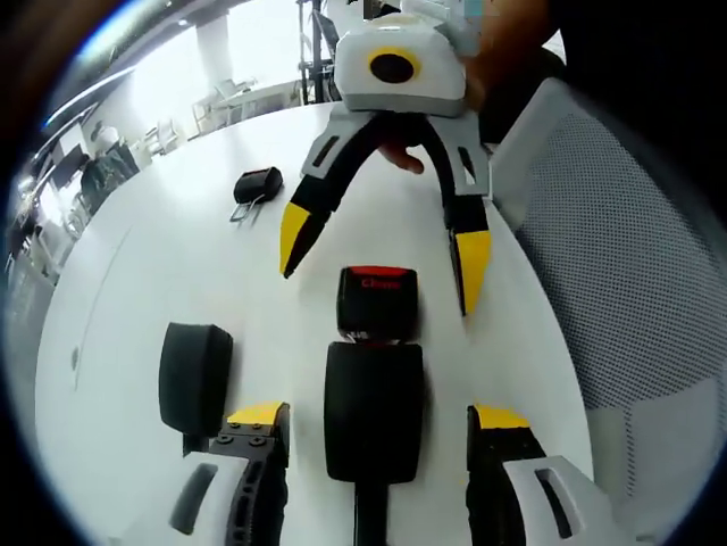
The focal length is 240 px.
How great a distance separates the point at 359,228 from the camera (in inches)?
8.27

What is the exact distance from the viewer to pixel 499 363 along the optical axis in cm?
14.3

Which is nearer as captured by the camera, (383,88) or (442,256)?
(383,88)

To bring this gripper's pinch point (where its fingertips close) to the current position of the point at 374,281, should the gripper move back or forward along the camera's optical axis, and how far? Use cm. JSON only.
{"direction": "forward", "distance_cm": 2.7}

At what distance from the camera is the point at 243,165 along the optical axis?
0.303 m

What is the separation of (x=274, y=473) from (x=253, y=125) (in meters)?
0.674

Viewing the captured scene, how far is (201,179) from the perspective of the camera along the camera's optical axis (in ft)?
0.975

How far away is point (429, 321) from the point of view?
6.35 inches

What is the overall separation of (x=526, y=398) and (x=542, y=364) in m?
0.030

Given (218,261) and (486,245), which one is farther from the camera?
(218,261)

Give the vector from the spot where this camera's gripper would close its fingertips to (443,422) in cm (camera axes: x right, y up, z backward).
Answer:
(3.7, -2.0, -0.9)

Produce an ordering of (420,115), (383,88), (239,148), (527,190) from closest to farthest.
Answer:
(383,88), (420,115), (527,190), (239,148)

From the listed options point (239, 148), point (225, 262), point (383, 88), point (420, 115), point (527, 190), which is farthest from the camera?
point (239, 148)

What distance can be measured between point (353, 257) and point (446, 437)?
0.482 ft

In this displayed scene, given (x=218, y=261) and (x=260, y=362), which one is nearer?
(x=260, y=362)

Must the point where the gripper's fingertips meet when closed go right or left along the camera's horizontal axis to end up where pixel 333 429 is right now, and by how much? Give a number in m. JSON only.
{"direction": "left", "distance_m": 0.025}

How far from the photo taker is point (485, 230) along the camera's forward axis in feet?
0.436

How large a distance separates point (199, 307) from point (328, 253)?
0.125m

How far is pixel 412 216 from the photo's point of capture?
0.717 feet

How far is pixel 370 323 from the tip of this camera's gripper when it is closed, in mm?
46

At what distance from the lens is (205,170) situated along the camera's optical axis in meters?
0.318

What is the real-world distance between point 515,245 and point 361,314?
16.7 cm

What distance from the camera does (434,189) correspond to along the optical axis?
0.807ft

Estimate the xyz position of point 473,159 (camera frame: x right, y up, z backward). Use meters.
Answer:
(0.061, 0.082, -0.126)

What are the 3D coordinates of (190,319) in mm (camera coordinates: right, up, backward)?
(-158, -24, -160)

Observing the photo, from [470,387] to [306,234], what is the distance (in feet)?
0.485

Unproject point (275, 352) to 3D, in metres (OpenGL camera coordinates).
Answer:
(-0.067, -0.041, -0.149)
